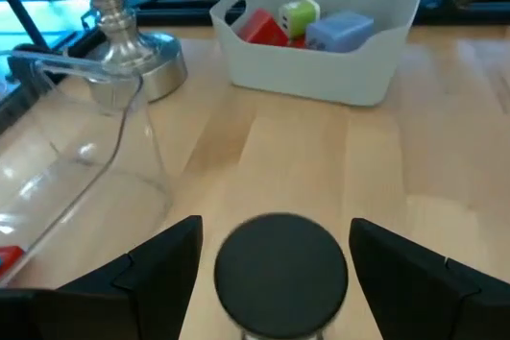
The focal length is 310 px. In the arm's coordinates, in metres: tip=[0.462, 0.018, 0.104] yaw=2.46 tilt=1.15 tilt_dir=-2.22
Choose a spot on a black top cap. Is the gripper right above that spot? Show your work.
Black top cap: pixel (281, 274)
Spot straight below the gripper: (275, 243)
Gap right in the image ≈ 0.002 m
Gap up in the image ≈ -0.012 m
Image right, in the arm's axes = (cos(yaw), sin(yaw)) = (cos(2.46), sin(2.46)) = (-0.777, 0.630)
Image up, in the arm's axes = (-sin(yaw), cos(yaw)) = (-0.630, -0.777)
Move = gap right × image right + gap up × image up = 0.002 × (-0.777, 0.630) + (-0.012) × (-0.630, -0.777) = (0.006, 0.011) m
New position = tip + move = (0.462, 0.018) + (0.006, 0.011) = (0.468, 0.029) m
Length of the move = √(0.006² + 0.011²) = 0.013 m
Lined up (within 0.02 m)? 0.013 < 0.02, so yes
